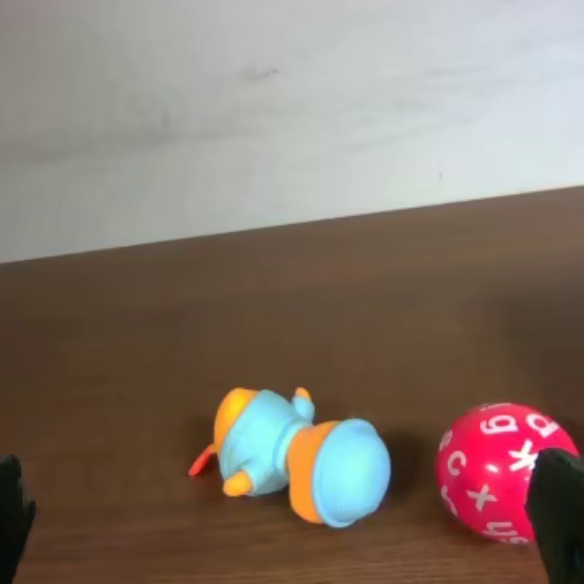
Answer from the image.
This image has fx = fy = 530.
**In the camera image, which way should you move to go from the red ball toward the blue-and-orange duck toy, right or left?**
Left

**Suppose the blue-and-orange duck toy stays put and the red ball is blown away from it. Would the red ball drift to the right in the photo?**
Yes

